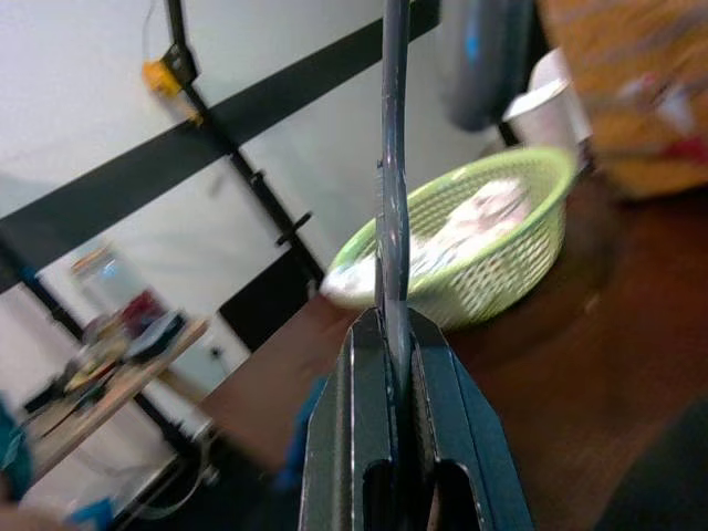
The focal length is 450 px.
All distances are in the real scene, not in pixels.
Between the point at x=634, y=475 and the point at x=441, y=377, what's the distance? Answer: Approximately 7.6 in
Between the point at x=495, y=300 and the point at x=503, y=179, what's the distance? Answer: Approximately 6.5 in
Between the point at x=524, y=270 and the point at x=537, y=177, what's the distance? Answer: Approximately 4.4 in
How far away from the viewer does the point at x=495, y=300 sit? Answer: Approximately 14.7 in
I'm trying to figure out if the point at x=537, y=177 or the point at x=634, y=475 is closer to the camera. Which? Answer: The point at x=634, y=475
